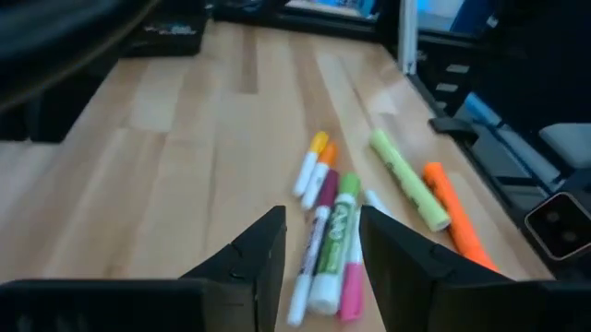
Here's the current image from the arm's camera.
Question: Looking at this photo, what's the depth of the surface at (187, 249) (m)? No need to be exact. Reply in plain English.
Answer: It's 0.20 meters away.

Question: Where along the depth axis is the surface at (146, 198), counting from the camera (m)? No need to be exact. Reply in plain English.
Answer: 0.22 meters.

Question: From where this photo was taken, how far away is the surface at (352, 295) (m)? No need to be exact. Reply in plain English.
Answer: The camera is 0.19 meters from the surface at (352, 295).

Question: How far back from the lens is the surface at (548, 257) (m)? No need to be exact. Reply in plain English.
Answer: The surface at (548, 257) sits about 0.24 meters away.

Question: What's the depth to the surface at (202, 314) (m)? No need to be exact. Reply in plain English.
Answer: Approximately 0.04 meters.

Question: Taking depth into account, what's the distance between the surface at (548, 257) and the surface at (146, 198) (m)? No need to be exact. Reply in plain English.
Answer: Somewhere around 0.33 meters.

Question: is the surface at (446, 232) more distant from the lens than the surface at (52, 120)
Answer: Yes.

